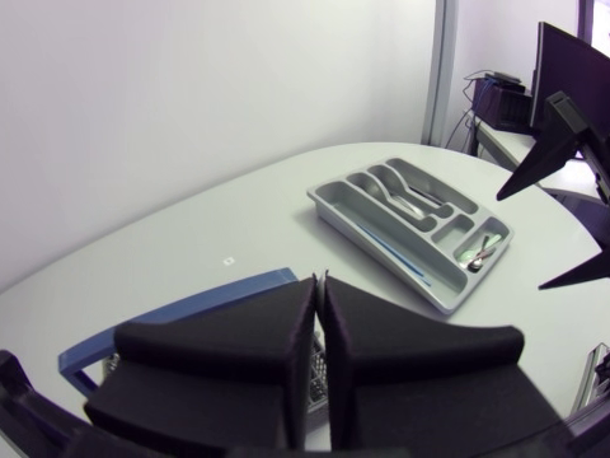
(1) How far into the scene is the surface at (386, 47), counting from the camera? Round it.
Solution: 85 cm
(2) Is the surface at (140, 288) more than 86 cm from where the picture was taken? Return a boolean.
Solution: False
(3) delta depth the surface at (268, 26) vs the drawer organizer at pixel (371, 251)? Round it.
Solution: 9 cm
